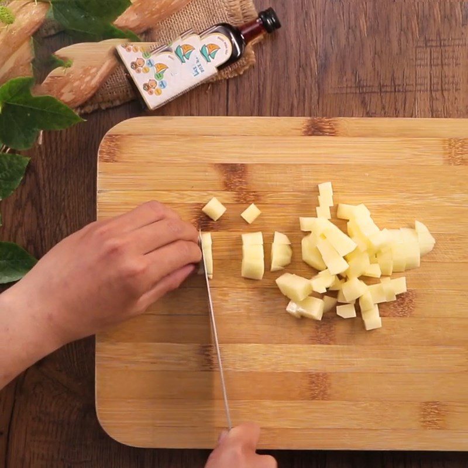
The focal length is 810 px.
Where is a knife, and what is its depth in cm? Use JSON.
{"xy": [215, 339], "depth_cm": 62.5}
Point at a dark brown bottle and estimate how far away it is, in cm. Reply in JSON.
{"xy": [245, 33], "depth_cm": 66.4}
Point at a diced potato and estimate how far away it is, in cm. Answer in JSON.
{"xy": [294, 286], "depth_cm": 62.5}
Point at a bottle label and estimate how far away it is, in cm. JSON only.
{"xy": [174, 64], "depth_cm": 65.5}
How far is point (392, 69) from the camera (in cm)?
68.5
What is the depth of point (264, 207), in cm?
64.4
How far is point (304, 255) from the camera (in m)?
0.639
